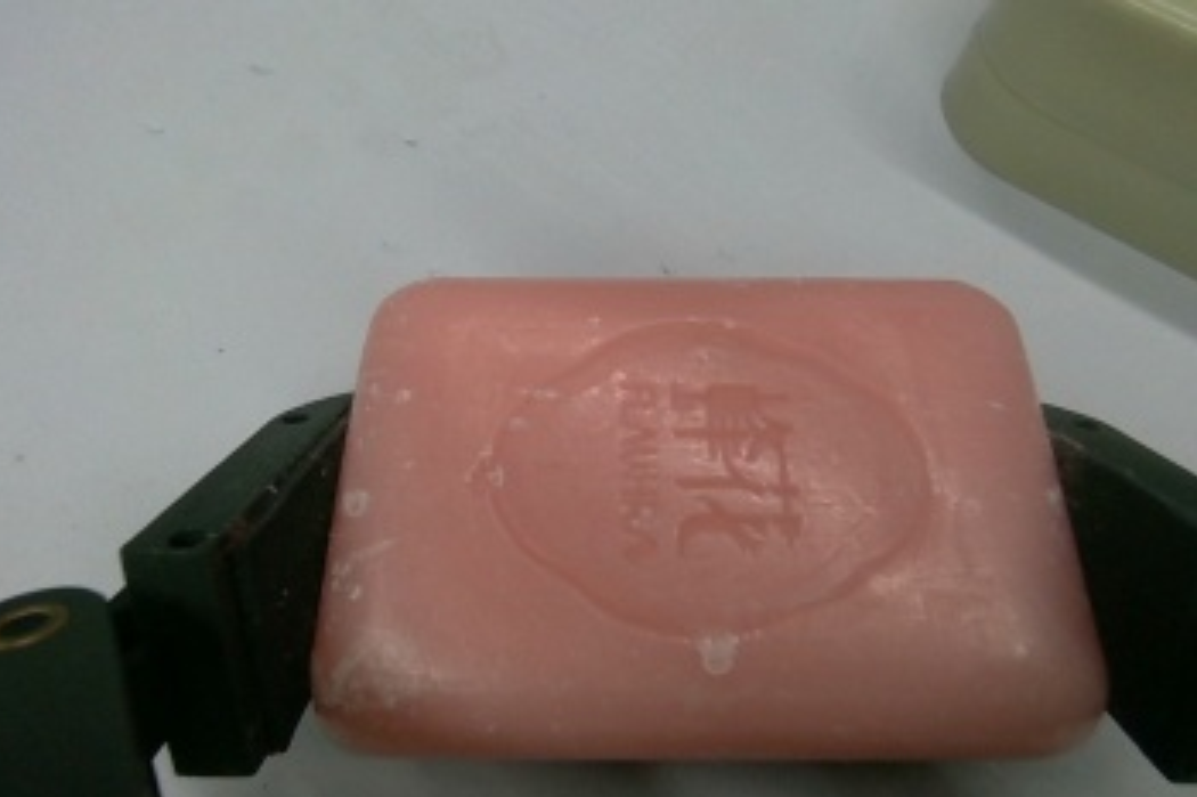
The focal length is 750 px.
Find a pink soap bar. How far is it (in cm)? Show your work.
Position in the image: (702, 545)
Edges: (336, 519), (1065, 519)
Size in pixels = 1065 - 336 = 729 px
Physical size ≈ 7.2 cm
Distance from the camera = focal length * physical size / size in pixels = 750 * 7.2 / 729 = 7.4 cm
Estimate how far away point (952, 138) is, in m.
0.133
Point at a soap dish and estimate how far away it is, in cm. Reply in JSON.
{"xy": [1147, 111], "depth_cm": 10.8}
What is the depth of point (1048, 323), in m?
0.116
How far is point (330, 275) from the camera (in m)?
0.121
